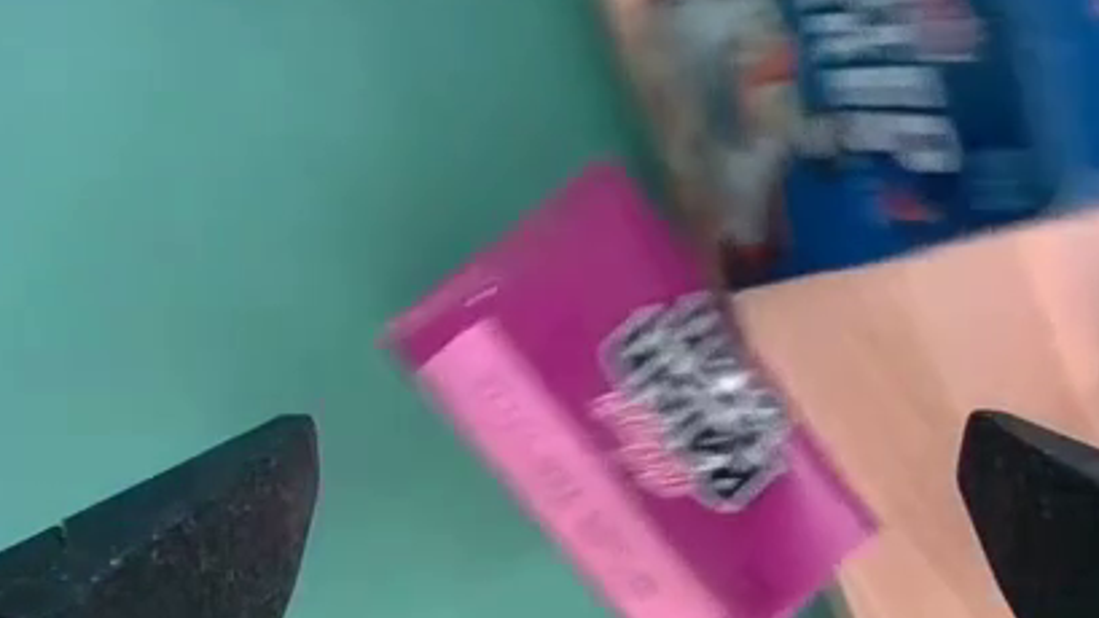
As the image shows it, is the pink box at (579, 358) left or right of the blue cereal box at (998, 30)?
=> left
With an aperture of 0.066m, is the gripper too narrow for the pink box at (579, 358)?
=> no
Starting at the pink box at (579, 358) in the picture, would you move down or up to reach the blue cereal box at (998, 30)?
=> up
